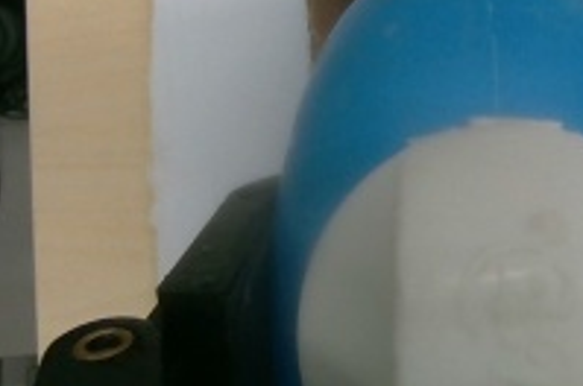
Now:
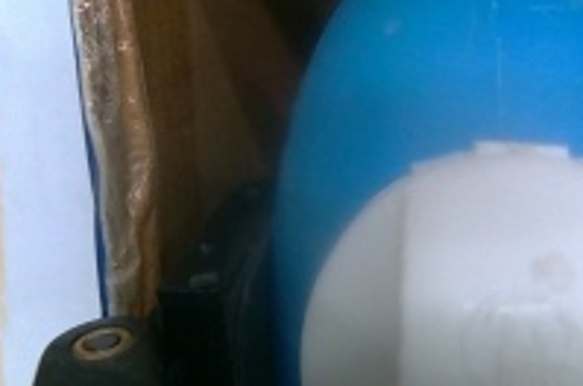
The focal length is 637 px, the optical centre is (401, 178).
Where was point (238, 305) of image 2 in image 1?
on the gripper
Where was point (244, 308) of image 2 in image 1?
on the gripper
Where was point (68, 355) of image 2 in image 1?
on the gripper
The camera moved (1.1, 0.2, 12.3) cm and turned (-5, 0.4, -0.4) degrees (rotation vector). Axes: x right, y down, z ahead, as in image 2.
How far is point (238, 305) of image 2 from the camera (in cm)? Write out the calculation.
In image 1: it moves with the camera, so can't triangulate
Depth by eye ≈ 7.0 cm
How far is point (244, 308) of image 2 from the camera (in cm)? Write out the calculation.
In image 1: it moves with the camera, so can't triangulate
Depth by eye ≈ 7.0 cm
